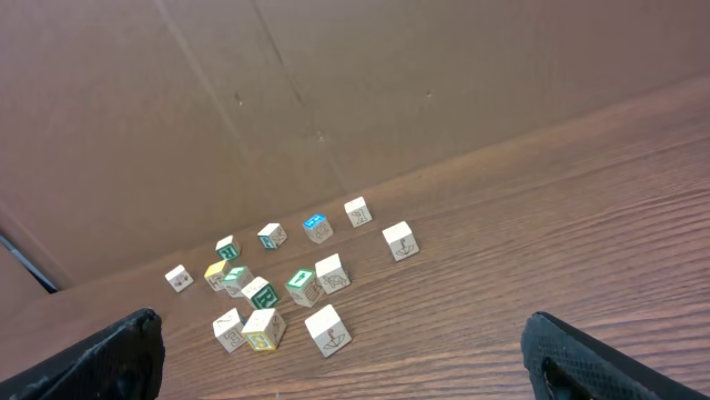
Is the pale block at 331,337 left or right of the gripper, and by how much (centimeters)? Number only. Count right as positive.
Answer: -2.0
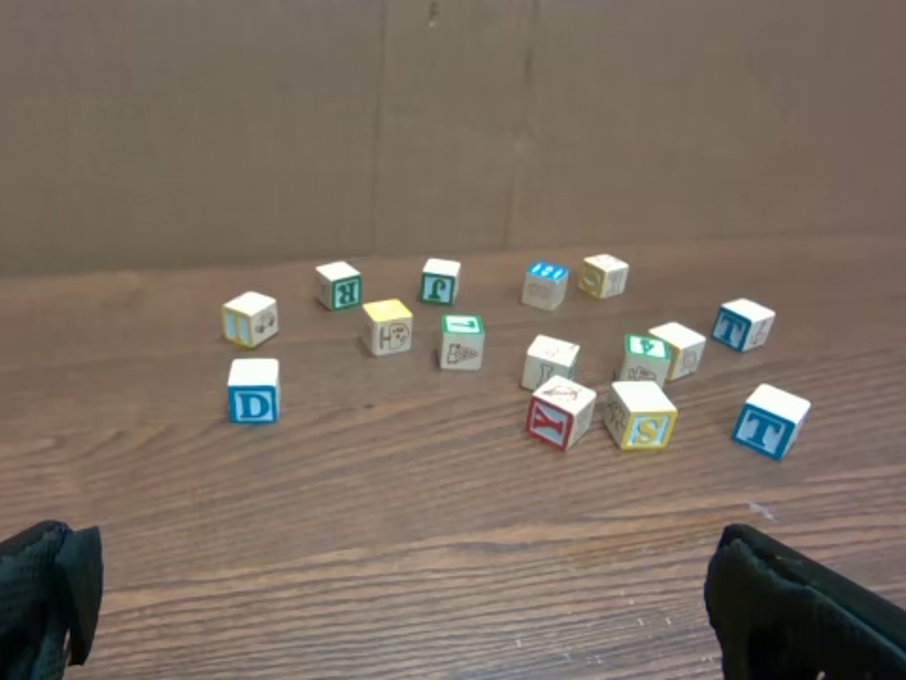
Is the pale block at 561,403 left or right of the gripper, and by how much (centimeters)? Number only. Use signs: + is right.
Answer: 10.9
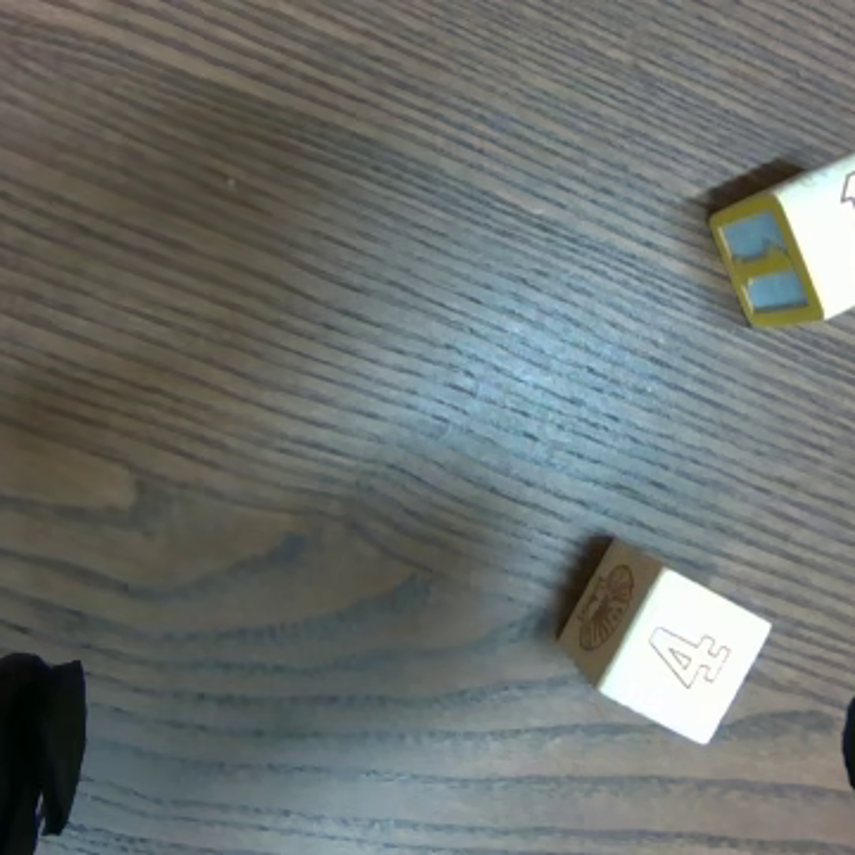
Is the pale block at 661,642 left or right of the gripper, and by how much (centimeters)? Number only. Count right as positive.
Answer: 4.9
